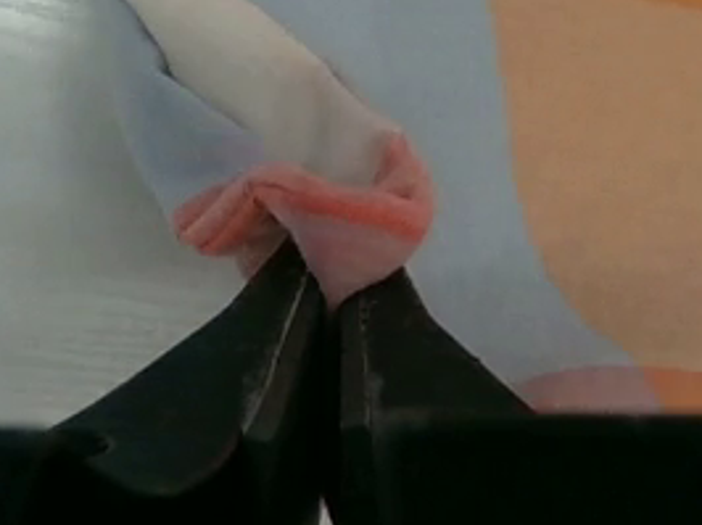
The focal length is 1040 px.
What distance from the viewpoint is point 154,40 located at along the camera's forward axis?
0.687 feet

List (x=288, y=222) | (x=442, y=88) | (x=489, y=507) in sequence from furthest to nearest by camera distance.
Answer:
(x=442, y=88) → (x=288, y=222) → (x=489, y=507)

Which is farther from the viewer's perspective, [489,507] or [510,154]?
[510,154]

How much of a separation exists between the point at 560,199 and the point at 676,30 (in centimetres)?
5.4

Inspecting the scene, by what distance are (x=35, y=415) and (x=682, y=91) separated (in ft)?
0.562

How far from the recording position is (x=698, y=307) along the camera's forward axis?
265 mm

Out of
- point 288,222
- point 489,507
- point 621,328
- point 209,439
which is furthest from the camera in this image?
point 621,328

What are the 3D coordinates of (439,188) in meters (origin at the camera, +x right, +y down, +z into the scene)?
(0.020, -0.017, 0.238)

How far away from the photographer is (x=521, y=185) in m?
0.245

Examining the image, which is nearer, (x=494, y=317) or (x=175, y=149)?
(x=175, y=149)

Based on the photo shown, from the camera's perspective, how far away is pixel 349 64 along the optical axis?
0.225 metres

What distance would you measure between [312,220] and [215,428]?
6.2 centimetres

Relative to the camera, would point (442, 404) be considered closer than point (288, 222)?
Yes

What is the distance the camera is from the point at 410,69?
231mm

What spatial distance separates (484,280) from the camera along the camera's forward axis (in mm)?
245

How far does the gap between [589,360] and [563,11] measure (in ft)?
0.282

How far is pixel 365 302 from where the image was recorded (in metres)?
0.113

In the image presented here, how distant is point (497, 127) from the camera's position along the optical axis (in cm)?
24.1

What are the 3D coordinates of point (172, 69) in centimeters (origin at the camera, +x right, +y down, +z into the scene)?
(-3.6, -3.9, 20.9)

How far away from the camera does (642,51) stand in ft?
0.822

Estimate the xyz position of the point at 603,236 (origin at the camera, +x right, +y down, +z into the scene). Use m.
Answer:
(0.062, -0.007, 0.253)

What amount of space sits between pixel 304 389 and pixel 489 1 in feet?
0.544

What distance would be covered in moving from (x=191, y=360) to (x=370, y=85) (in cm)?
14.0
